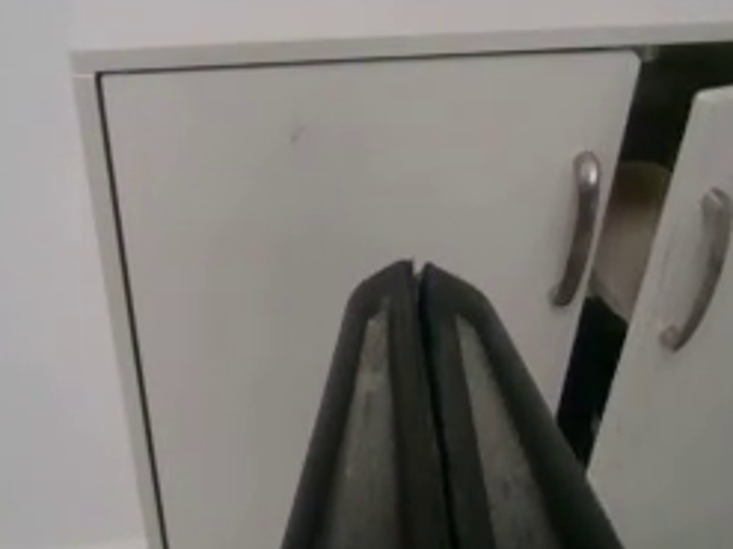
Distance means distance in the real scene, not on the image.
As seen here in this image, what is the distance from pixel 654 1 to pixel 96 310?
0.509m

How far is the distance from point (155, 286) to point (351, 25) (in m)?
0.146

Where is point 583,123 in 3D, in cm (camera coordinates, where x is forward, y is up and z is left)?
(43.9, 6.7, -9.5)

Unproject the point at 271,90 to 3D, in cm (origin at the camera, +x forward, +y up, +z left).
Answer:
(40.0, 7.5, 3.9)

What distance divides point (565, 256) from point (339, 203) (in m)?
0.121

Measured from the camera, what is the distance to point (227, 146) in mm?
411

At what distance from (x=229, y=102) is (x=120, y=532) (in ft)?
2.178

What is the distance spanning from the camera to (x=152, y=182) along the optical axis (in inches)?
16.22

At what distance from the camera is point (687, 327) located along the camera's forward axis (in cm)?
51.3

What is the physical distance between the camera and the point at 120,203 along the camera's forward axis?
0.414 m

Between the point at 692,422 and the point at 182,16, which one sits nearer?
the point at 182,16

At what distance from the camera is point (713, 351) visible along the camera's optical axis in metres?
0.540

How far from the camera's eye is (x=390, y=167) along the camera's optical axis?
433 mm

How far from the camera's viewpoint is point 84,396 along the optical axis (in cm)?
83.5

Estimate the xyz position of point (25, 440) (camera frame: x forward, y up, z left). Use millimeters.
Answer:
(850, -149, 306)

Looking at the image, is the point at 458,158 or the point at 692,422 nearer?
the point at 458,158

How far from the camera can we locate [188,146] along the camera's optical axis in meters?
0.407

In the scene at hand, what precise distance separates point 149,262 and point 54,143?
0.978ft

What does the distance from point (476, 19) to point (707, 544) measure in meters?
0.441

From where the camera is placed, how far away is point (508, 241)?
1.543ft
